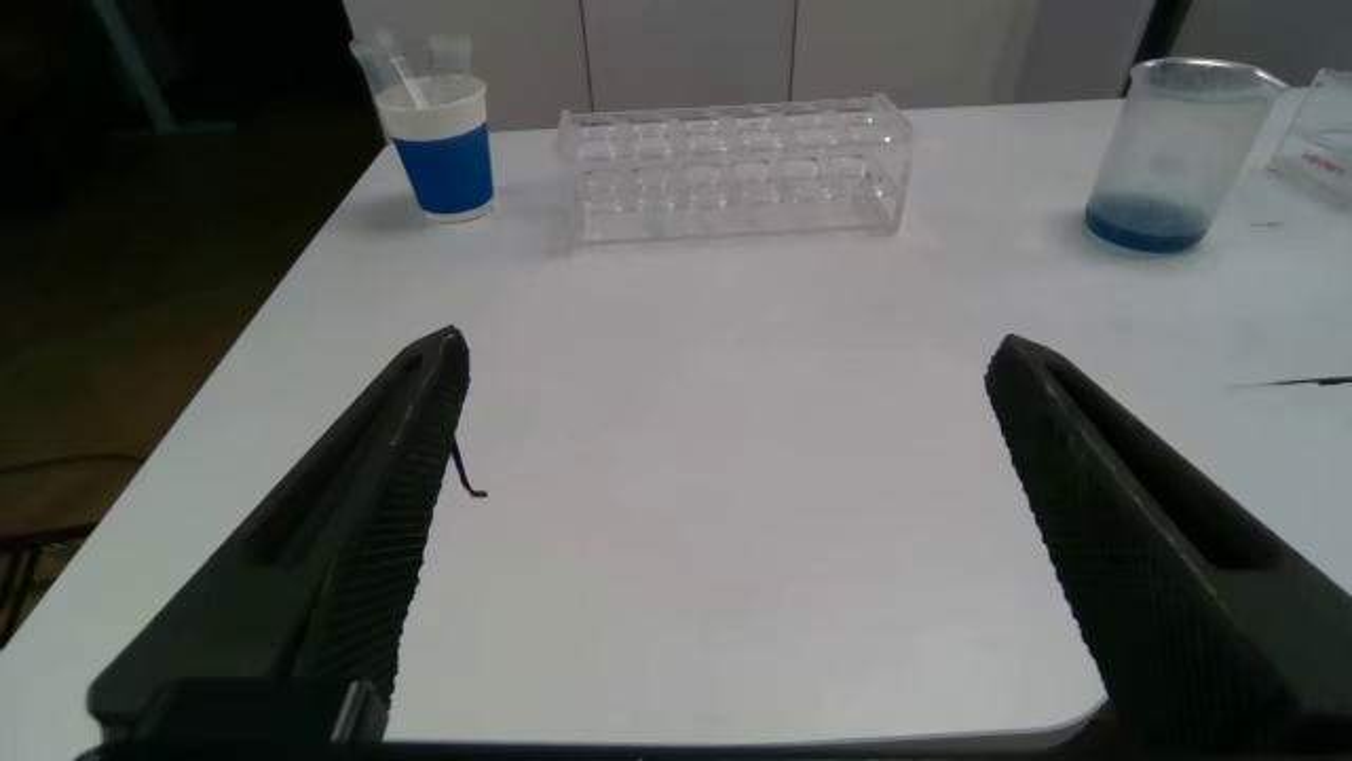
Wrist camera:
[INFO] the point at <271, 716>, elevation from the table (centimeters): 18.8
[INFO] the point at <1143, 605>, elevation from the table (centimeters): 17.4
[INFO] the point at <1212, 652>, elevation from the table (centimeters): 17.9
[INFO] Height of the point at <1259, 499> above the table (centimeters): 0.0
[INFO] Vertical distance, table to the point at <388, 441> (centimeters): 18.4
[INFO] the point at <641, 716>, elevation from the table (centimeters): 0.0
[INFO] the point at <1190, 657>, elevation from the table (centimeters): 17.6
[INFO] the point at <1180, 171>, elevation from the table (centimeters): 5.8
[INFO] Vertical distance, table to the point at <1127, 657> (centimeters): 16.7
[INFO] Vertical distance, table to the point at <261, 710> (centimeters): 18.8
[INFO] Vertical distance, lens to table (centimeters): 24.6
